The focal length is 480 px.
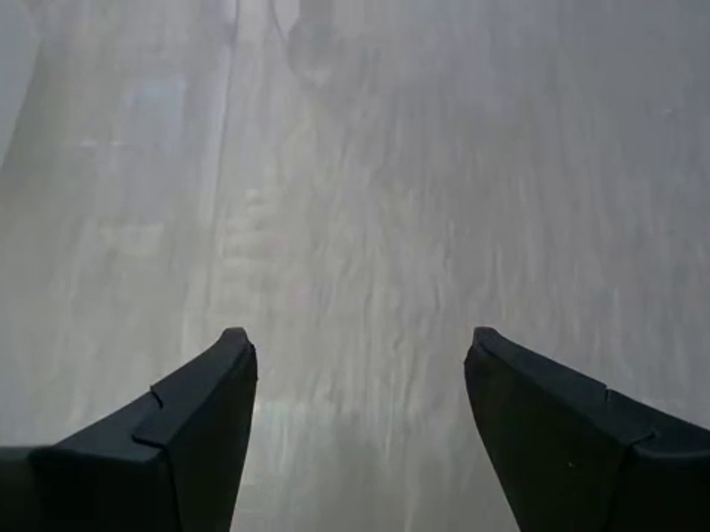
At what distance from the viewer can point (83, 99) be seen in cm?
25.6

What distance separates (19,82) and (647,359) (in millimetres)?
350

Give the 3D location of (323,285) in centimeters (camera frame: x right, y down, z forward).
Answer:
(-1.5, 0.9, 21.7)

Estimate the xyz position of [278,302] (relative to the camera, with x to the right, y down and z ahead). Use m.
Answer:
(-0.035, 0.016, 0.213)

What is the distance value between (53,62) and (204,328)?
0.193m

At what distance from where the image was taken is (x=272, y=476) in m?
0.185

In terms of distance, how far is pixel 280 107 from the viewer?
25.7 centimetres

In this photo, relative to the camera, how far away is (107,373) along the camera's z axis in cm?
19.7

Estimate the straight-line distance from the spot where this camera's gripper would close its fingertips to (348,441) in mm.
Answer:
95

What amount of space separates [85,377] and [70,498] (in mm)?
186

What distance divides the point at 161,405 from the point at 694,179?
10.60 inches

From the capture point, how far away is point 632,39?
0.926 feet

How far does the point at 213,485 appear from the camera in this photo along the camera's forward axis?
7.3 centimetres

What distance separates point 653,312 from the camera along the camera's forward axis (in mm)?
217

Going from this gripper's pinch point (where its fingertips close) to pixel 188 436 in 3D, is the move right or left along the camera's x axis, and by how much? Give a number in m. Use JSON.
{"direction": "left", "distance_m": 0.023}

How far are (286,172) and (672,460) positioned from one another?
210 millimetres

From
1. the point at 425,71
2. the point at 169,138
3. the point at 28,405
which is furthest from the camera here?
the point at 425,71

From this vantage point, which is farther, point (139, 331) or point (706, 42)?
point (706, 42)

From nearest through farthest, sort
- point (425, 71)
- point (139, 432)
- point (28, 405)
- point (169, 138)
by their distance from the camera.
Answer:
point (139, 432) → point (28, 405) → point (169, 138) → point (425, 71)

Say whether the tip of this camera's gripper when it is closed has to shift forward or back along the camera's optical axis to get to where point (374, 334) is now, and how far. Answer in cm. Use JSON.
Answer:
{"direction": "forward", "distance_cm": 9.9}

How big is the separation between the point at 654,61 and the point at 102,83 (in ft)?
1.008

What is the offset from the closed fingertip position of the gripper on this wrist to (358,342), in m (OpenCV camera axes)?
(0.000, 0.013, 0.097)

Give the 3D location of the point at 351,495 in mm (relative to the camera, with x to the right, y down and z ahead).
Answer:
(-2, 89, 183)

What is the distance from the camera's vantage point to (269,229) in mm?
227

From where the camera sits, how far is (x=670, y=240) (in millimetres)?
232

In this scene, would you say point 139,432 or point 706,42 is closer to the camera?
point 139,432

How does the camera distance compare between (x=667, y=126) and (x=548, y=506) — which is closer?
(x=548, y=506)
